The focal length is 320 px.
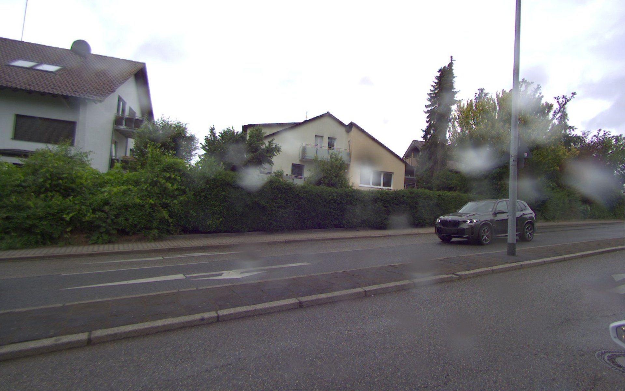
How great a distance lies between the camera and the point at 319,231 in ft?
51.6

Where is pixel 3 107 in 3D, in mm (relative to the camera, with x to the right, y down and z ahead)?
(-16939, -4704, 17410)

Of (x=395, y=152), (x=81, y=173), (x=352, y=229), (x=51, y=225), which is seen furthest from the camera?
(x=395, y=152)

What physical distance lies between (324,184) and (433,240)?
21.3 feet

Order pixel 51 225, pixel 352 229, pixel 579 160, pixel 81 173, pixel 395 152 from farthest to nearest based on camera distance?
pixel 579 160, pixel 395 152, pixel 352 229, pixel 81 173, pixel 51 225

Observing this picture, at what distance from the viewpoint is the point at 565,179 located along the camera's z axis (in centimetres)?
3336

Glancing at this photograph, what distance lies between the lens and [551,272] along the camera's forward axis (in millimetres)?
7064

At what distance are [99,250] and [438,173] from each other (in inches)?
1028

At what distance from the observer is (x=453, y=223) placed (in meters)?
13.1

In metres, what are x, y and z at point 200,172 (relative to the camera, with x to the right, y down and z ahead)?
(-4.79, -1.02, 13.46)

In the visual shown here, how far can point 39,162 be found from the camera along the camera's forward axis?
11.7 m

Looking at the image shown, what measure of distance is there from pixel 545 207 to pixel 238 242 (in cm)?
2896

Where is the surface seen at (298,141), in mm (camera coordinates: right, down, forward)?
(-1480, -4920, 29181)

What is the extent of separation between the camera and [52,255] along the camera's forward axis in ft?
30.1

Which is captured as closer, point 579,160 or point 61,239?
point 61,239

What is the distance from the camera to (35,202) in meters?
10.5

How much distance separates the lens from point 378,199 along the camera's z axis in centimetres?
1837

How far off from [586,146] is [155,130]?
1577 inches

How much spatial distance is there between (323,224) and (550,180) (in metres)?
28.9

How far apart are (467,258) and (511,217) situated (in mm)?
2243

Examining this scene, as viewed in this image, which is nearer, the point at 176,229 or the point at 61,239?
the point at 61,239

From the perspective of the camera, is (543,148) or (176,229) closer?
(176,229)

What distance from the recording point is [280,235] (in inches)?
553
